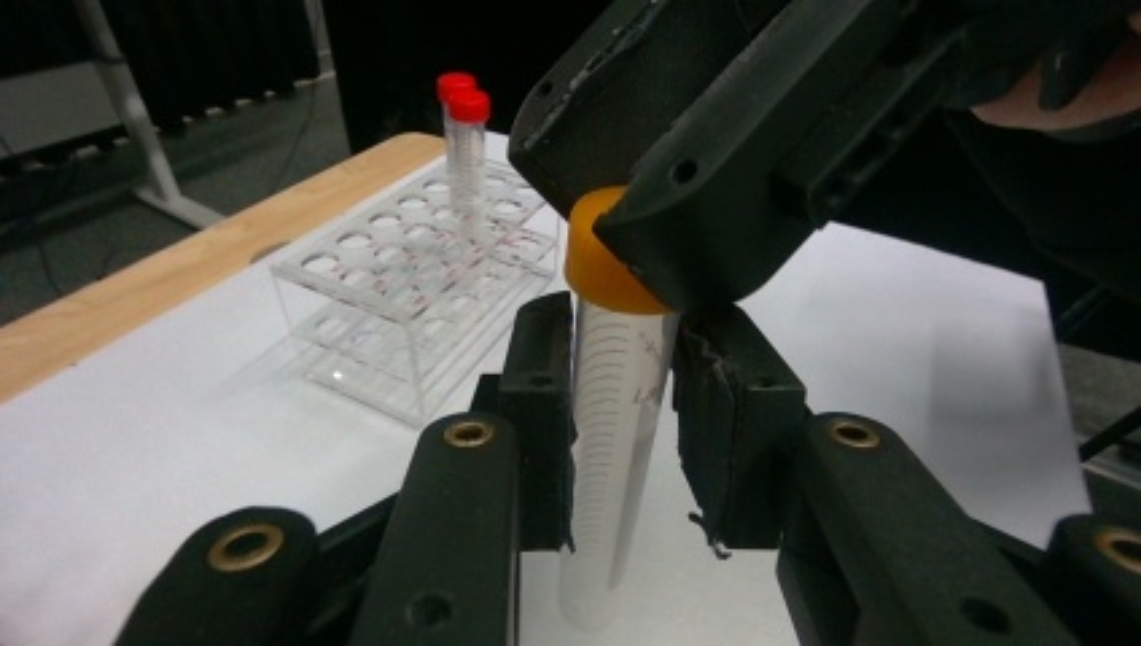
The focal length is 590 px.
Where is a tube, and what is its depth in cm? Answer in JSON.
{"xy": [612, 445], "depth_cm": 9.3}
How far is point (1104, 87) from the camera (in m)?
0.117
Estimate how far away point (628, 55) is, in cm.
8.5
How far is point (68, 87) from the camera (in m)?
1.339
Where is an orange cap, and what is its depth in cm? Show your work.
Location: (598, 265)
Edge pixels: (581, 197), (623, 311)
Size in pixels = sqrt((623 - 581)**2 + (311 - 197)**2) = 121 px
Physical size ~ 1.5 cm
Distance = focal length * physical size / size in pixels = 590 * 1.5 / 121 = 7.3 cm
